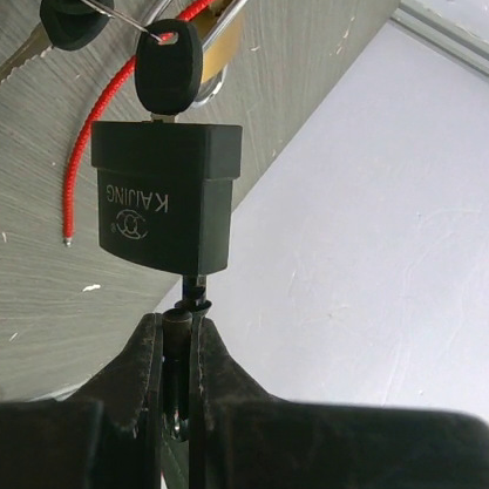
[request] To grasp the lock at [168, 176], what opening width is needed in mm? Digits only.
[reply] 45
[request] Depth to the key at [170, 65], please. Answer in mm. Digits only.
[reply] 141
